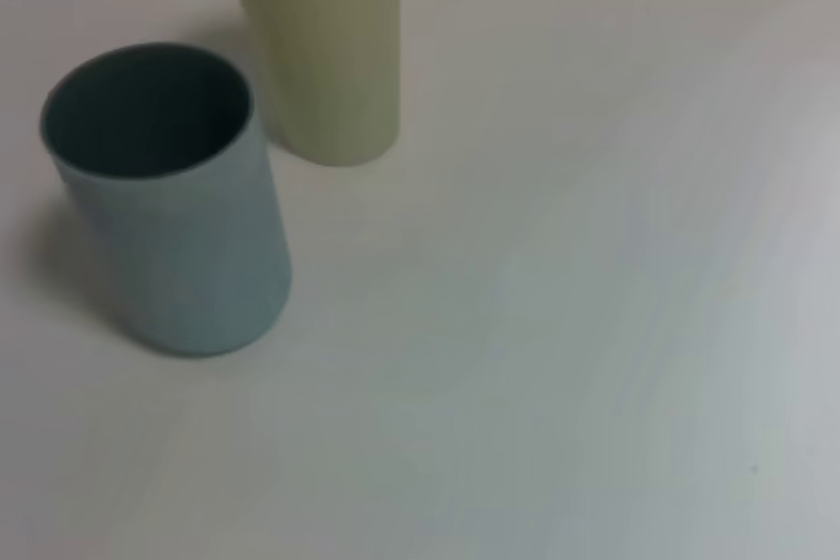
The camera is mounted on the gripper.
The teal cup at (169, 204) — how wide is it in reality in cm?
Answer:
6cm
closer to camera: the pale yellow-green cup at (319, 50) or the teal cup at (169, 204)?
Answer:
the teal cup
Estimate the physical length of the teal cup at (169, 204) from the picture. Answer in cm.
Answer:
11cm
